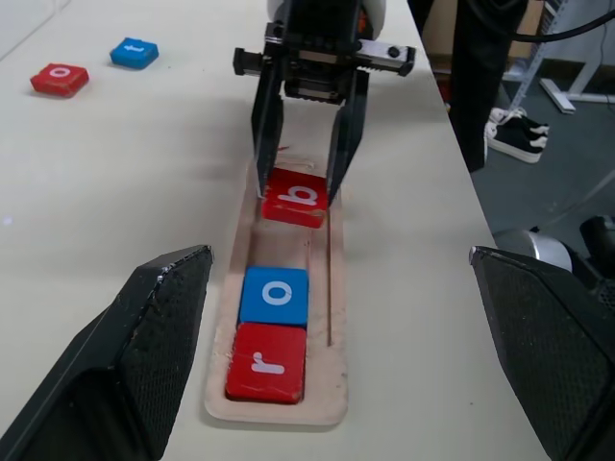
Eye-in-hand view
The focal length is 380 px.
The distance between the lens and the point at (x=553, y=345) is 7 centimeters.
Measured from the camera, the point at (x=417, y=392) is 17 centimeters away.
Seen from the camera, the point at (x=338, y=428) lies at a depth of 15 centimeters.
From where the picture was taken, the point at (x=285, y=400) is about 15 centimeters away.
